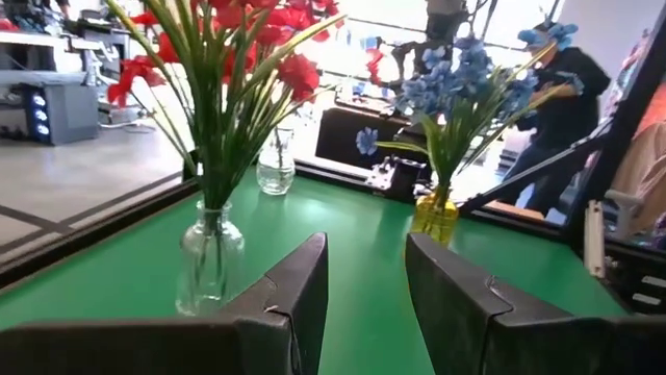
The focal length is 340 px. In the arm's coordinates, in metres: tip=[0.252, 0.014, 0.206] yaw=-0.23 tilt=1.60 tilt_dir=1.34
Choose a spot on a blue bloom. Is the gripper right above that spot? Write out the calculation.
Blue bloom: at (366, 136)
Where the gripper would land: below the picture
Offset right in the picture ≈ 0.034 m
Offset up in the picture ≈ 0.362 m
Picture right, in the arm's axes = (cos(yaw), sin(yaw)) = (cos(-0.23), sin(-0.23)) = (0.974, -0.228)
Picture up, in the arm's axes = (-sin(yaw), cos(yaw)) = (0.228, 0.974)
Move = offset right × picture right + offset up × picture up = 0.034 × (0.974, -0.228) + 0.362 × (0.228, 0.974) = (0.116, 0.345) m
Goal = tip + move = (0.252, 0.014) + (0.116, 0.345) = (0.368, 0.359) m
Length of the move = √(0.116² + 0.345²) = 0.364 m
Lined up (within 0.02 m)? 0.364 ≥ 0.02, so no
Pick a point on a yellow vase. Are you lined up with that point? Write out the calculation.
Yellow vase: at (435, 214)
Where the gripper would land: below the picture
Offset right in the picture ≈ 0.159 m
Offset up in the picture ≈ 0.361 m
Picture right, in the arm's axes = (cos(yaw), sin(yaw)) = (cos(-0.23), sin(-0.23)) = (0.974, -0.228)
Picture up, in the arm's axes = (-sin(yaw), cos(yaw)) = (0.228, 0.974)
Move = offset right × picture right + offset up × picture up = 0.159 × (0.974, -0.228) + 0.361 × (0.228, 0.974) = (0.237, 0.315) m
Goal = tip + move = (0.252, 0.014) + (0.237, 0.315) = (0.489, 0.329) m
Length of the move = √(0.237² + 0.315²) = 0.394 m
Lined up (within 0.02 m)? 0.394 ≥ 0.02, so no
